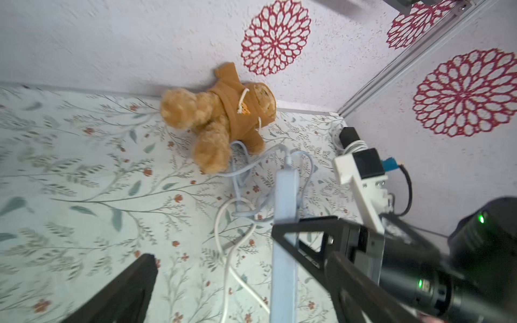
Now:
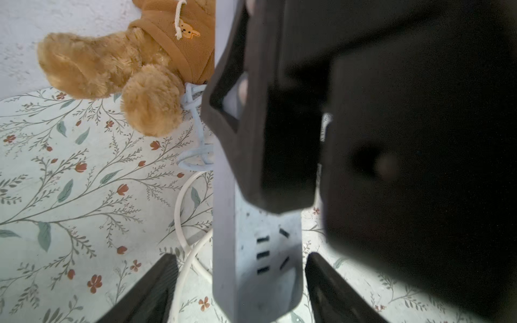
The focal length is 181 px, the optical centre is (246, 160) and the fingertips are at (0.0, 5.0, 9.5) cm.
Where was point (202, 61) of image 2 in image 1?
[247, 130]
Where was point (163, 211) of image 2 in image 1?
[206, 221]
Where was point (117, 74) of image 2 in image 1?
[197, 120]
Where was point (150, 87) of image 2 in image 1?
[219, 146]
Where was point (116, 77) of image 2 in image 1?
[196, 122]
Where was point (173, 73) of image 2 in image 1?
[227, 131]
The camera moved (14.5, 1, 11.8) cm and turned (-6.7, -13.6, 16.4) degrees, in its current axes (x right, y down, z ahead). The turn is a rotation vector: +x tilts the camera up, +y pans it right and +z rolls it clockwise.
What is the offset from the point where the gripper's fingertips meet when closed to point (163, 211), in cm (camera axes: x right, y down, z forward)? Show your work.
In image 1: (206, 221)
Lens distortion: small
With the camera's turn undone = (206, 221) rotated by (6.7, 13.6, -16.4) degrees = (265, 200)
Shift in x = 265 - 163 = 102 px
Pixels from centre = 265 - 246 = 19 px
Depth = (focal length * move right - pixels from centre * move ahead) / shift = (181 * 14.5 - 19 * 11.8) / 102 = (2624.5 - 224.2) / 102 = 2400.3 / 102 = 23.5 cm
Right of the camera ~ -10.6 cm
Down from the camera ~ 6.2 cm
From the fingertips = (right, down, depth) - fingertips = (-10.6, 6.2, 23.5) - (0.0, 5.0, 9.5) = (-10.6, 1.2, 14.0) cm
Between the fingers? no
